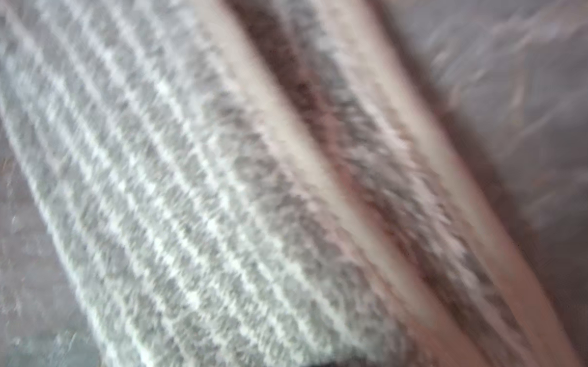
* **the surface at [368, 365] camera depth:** 8.4 cm
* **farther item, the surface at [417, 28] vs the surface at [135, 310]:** the surface at [135, 310]
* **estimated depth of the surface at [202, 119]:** 9.1 cm
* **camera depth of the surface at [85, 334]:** 15.5 cm
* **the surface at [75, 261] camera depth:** 14.6 cm
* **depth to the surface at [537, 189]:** 6.6 cm
